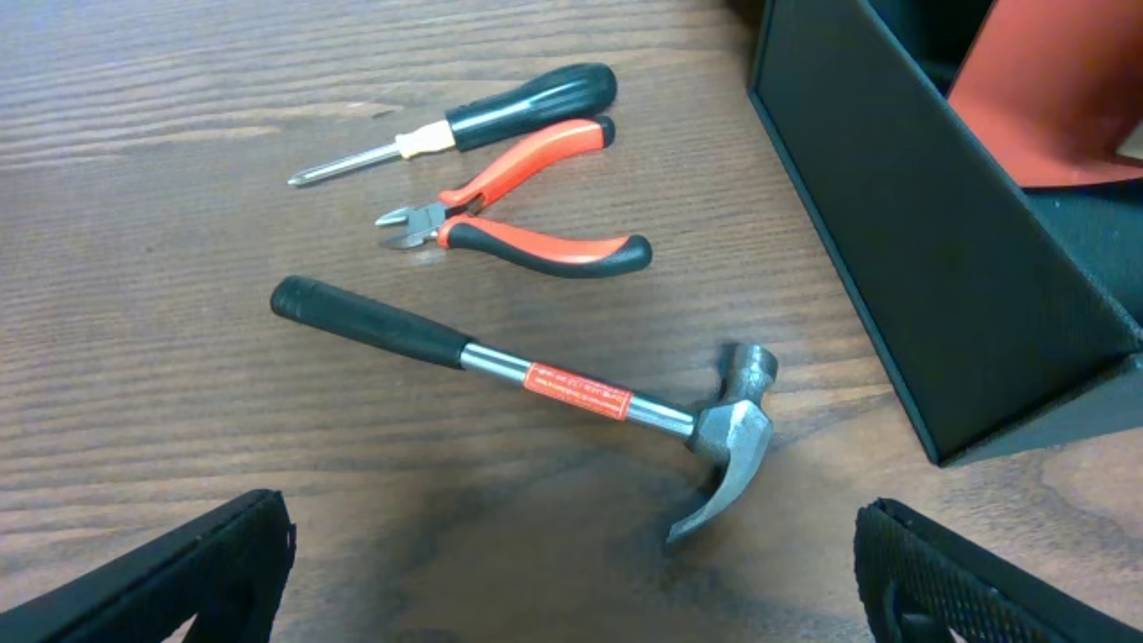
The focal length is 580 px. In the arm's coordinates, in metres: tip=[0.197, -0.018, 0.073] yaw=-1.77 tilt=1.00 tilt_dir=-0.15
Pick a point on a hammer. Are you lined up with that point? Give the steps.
Hammer: at (724, 431)
Spot straight below the gripper: (594, 587)
Offset right in the image ≈ 0.040 m
Offset up in the image ≈ 0.041 m
Image right, in the arm's axes = (cos(yaw), sin(yaw)) = (cos(-1.77), sin(-1.77)) = (-0.198, -0.980)
Image up, in the arm's axes = (-sin(yaw), cos(yaw)) = (0.980, -0.198)
Move = offset right × image right + offset up × image up = 0.040 × (-0.198, -0.980) + 0.041 × (0.980, -0.198) = (0.032, -0.047) m
Target = tip + move = (0.197, -0.018) + (0.032, -0.047) = (0.229, -0.065) m
Length of the move = √(0.032² + (-0.047)²) = 0.057 m
Lined up (within 0.02 m)? 0.057 ≥ 0.02, so no
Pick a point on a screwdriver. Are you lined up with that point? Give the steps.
Screwdriver: at (565, 95)
Spot straight below the gripper: (594, 587)
Offset right in the image ≈ -0.009 m
Offset up in the image ≈ 0.193 m
Image right, in the arm's axes = (cos(yaw), sin(yaw)) = (cos(-1.77), sin(-1.77)) = (-0.198, -0.980)
Image up, in the arm's axes = (-sin(yaw), cos(yaw)) = (0.980, -0.198)
Move = offset right × image right + offset up × image up = -0.009 × (-0.198, -0.980) + 0.193 × (0.980, -0.198) = (0.191, -0.029) m
Target = tip + move = (0.197, -0.018) + (0.191, -0.029) = (0.388, -0.047) m
Length of the move = √(0.191² + (-0.029)²) = 0.193 m
Lined up (within 0.02 m)? 0.193 ≥ 0.02, so no
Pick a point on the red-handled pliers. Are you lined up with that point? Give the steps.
Red-handled pliers: at (447, 222)
Spot straight below the gripper: (594, 587)
Offset right in the image ≈ -0.055 m
Offset up in the image ≈ 0.130 m
Image right, in the arm's axes = (cos(yaw), sin(yaw)) = (cos(-1.77), sin(-1.77)) = (-0.198, -0.980)
Image up, in the arm's axes = (-sin(yaw), cos(yaw)) = (0.980, -0.198)
Move = offset right × image right + offset up × image up = -0.055 × (-0.198, -0.980) + 0.130 × (0.980, -0.198) = (0.138, 0.028) m
Target = tip + move = (0.197, -0.018) + (0.138, 0.028) = (0.335, 0.010) m
Length of the move = √(0.138² + 0.028²) = 0.141 m
Lined up (within 0.02 m)? 0.141 ≥ 0.02, so no
